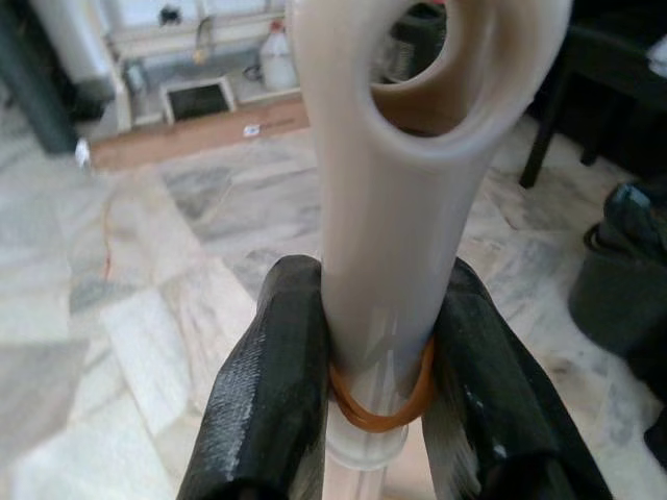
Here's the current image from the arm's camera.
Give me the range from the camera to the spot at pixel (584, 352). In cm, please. Depth: 86.5 cm.
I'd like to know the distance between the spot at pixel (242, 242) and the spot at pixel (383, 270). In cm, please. Somewhere around 105.6 cm.
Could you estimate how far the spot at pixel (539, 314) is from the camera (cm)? The spot at pixel (539, 314) sits about 92.3 cm away.
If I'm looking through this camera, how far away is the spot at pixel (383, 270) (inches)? Close to 2.4 in.
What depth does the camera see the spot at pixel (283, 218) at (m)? I'd estimate 1.148 m.
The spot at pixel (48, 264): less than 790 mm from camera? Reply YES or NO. NO
